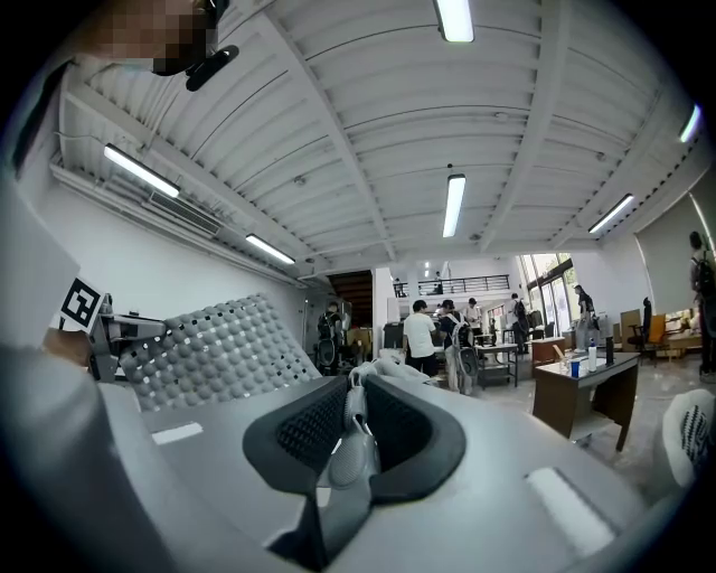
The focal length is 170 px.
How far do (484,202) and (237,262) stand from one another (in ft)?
14.954

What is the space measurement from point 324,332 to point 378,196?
2333mm

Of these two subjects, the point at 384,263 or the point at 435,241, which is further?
the point at 384,263

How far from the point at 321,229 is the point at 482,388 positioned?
13.182 ft

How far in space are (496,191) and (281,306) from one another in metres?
5.191

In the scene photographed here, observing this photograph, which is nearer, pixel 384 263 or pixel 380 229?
pixel 380 229

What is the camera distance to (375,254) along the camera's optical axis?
147.50 inches

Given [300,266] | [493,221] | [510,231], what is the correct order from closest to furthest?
[493,221] → [510,231] → [300,266]

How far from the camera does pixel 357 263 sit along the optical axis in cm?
386.2

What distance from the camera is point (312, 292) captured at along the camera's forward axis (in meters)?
5.263

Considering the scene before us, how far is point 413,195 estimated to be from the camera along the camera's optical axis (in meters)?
2.049

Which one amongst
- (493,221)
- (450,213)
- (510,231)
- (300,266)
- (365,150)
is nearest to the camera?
(365,150)

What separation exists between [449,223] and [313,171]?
1842 mm

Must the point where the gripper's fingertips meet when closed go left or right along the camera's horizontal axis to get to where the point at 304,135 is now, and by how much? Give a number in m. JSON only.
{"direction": "left", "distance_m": 0.500}

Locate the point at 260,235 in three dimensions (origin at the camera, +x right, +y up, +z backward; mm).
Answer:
(-1843, 1041, -2898)

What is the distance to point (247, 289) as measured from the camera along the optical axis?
3597 mm

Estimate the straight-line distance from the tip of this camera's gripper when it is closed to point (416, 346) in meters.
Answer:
2.700

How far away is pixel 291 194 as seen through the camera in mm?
2029

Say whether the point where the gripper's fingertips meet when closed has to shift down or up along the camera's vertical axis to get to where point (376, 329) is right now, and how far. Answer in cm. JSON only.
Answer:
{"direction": "down", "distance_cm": 81.3}

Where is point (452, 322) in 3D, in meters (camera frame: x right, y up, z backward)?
(1.480, -0.506, -2.420)

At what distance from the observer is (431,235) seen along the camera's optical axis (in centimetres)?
289.0

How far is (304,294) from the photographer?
5.469m

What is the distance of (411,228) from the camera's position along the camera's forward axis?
2800 mm

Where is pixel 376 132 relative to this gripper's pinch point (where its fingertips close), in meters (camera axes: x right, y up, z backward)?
(0.189, 1.544, -1.156)

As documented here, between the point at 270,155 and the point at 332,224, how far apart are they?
4.747 ft

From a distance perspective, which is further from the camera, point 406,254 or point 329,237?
point 406,254

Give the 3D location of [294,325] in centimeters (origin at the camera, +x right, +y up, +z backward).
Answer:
(-187.6, -104.7, -489.6)
